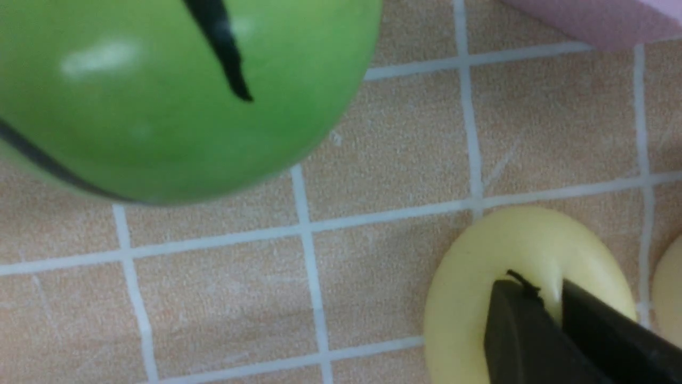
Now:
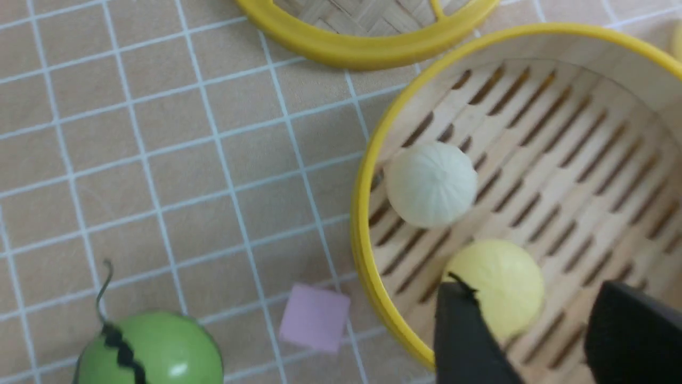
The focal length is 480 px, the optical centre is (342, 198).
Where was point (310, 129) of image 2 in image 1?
out of view
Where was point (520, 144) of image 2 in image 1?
out of view
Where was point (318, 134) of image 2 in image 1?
out of view
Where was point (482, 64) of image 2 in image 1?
out of view
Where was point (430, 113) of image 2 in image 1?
out of view
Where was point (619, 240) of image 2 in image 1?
out of view
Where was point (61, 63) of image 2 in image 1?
out of view
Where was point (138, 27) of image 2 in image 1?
out of view
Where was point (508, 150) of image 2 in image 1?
out of view
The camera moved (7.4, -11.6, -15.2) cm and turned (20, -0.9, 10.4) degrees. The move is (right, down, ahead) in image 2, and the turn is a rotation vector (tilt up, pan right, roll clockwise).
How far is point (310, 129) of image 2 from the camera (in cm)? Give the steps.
Match in image 1: out of view, so can't triangulate
Depth by eye ≈ 31.6 cm
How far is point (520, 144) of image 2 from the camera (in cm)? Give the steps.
Match in image 1: out of view, so can't triangulate
Depth by eye ≈ 30.8 cm
